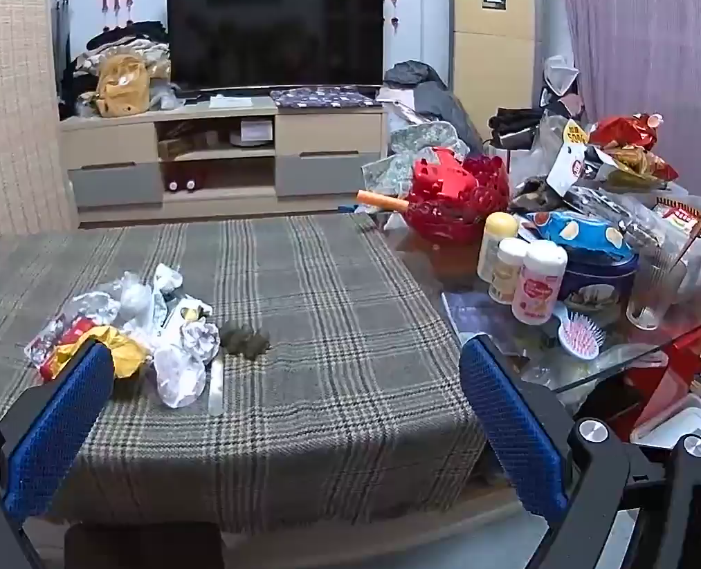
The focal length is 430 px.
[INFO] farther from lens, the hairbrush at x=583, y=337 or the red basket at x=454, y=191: the red basket
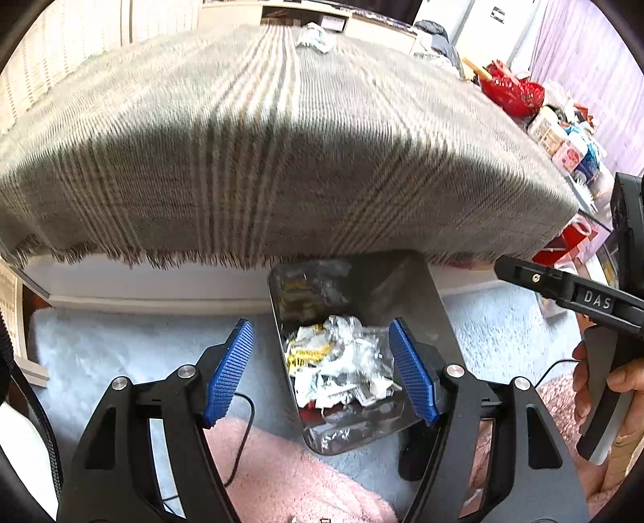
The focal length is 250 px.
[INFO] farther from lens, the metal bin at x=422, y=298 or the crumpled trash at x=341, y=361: the crumpled trash
